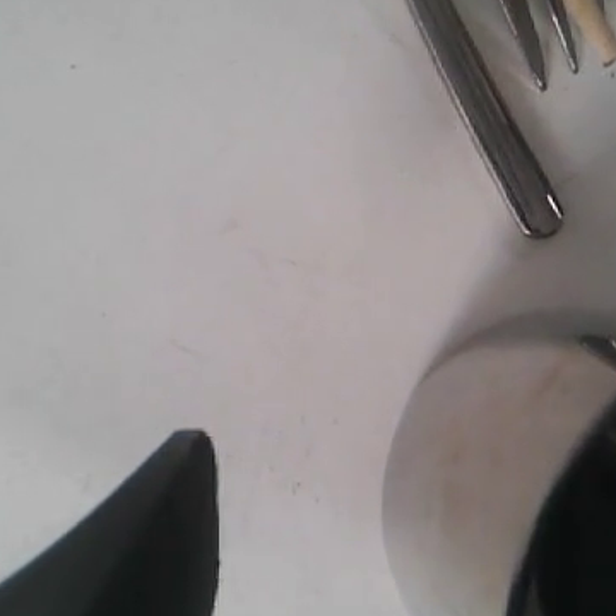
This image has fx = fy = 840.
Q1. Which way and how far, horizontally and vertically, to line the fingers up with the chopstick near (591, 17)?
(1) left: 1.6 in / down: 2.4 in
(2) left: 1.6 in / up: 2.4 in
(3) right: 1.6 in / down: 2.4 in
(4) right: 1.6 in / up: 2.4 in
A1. (4)

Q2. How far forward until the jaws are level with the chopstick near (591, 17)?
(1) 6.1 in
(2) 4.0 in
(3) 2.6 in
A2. (3)

